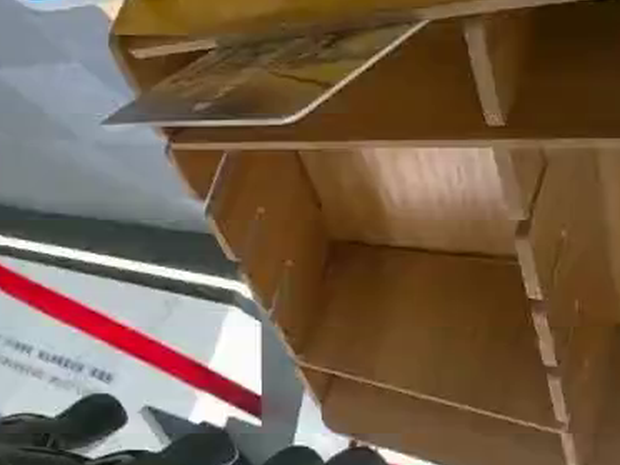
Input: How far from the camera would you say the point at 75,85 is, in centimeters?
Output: Looks like 233.4 centimeters.
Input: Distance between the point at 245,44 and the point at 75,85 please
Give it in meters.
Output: Roughly 2.334 meters.
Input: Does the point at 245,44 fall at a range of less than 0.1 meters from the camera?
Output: no
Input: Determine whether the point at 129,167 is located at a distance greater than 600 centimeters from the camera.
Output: no
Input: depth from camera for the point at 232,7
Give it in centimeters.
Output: I'd estimate 17.6 centimeters.
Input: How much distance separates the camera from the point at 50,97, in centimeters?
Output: I'd estimate 247.8 centimeters.
